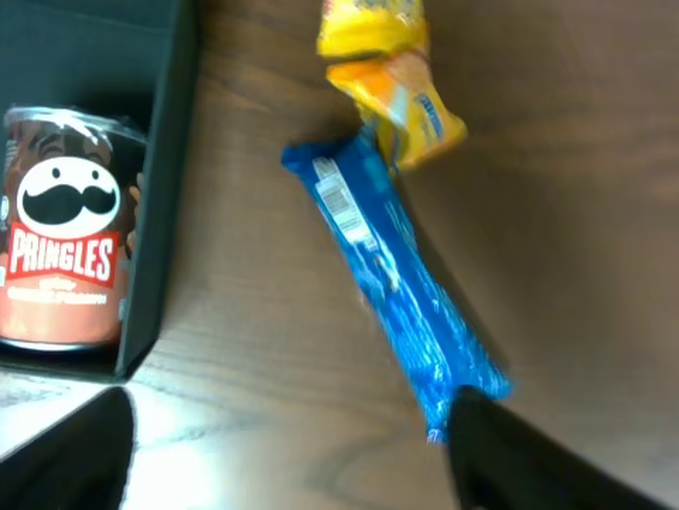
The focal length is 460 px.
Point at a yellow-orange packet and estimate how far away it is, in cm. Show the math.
Position in the image: (388, 84)
Edges: (371, 60), (429, 157)
Size in the image = √((429 − 371)² + (157 − 60)²) = 113 px
Real size ≈ 6.2 cm
Depth = focal length × real size / size in the image = 460 × 6.2 / 113 = 25.2 cm
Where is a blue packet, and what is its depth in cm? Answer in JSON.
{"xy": [340, 167], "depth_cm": 23.8}
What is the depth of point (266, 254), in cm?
27.3
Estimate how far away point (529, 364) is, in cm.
29.4
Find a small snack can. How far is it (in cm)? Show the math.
Position in the image: (67, 233)
Edges: (56, 350), (76, 112)
Size in the image = √((76 − 56)² + (350 − 112)²) = 239 px
Real size ≈ 10.1 cm
Depth = focal length × real size / size in the image = 460 × 10.1 / 239 = 19.4 cm
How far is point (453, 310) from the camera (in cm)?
24.7
